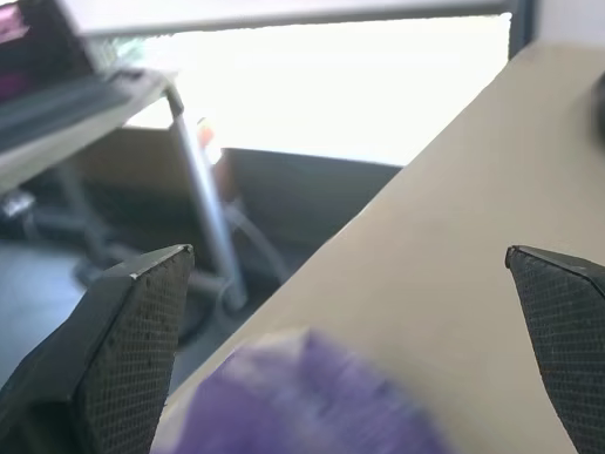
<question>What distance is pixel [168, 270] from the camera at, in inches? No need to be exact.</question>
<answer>4 inches</answer>
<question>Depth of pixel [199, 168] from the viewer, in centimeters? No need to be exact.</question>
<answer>117 centimeters</answer>
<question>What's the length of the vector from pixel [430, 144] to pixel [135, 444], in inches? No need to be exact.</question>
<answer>17 inches</answer>
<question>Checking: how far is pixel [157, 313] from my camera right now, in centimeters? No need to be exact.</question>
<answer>8 centimeters</answer>
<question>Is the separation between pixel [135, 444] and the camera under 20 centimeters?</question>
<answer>yes</answer>
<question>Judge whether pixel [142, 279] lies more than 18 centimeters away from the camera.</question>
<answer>no</answer>
